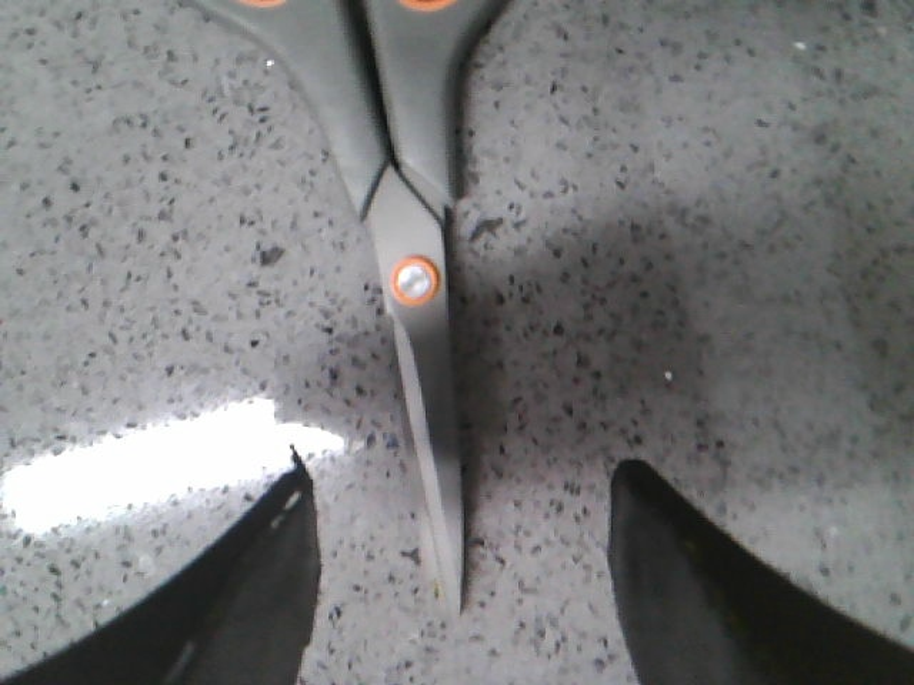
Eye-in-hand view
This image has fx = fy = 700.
| gap fingertips the scissors | 95 mm |
